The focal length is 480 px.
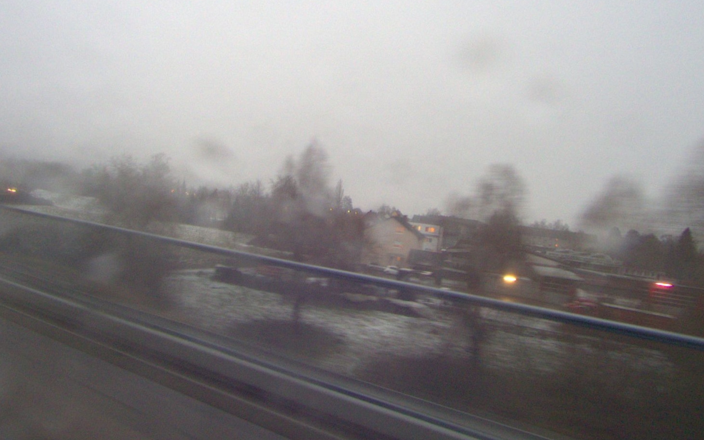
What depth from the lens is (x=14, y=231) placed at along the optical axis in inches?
237

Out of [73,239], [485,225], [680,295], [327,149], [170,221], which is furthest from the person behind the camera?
[170,221]

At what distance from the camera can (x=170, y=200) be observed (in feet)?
147

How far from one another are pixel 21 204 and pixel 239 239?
3718mm

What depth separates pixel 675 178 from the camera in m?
22.0

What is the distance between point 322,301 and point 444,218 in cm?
3301

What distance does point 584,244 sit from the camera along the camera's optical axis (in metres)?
30.3

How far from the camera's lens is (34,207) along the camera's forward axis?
5.80 metres

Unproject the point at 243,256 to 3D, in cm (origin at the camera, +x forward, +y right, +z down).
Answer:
(408, -95, 31)

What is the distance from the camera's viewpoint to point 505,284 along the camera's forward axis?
15.4 meters

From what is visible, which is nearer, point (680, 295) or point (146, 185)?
point (680, 295)

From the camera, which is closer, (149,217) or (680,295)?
(680,295)

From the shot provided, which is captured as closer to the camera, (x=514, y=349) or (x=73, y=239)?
(x=73, y=239)

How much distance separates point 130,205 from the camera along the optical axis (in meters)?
23.2

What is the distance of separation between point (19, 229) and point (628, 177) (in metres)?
31.2

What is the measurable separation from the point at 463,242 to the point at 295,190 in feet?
45.4

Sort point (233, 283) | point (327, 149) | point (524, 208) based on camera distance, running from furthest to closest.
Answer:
point (327, 149)
point (524, 208)
point (233, 283)

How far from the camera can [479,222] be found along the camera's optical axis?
3430 cm

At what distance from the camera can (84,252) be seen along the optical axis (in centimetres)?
525

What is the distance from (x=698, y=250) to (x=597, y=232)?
968cm

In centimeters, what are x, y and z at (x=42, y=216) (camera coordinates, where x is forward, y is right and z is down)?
(567, -383, -4)

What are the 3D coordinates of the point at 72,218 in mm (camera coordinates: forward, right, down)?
(5318, -3231, -17)

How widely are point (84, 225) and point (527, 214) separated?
3412 cm
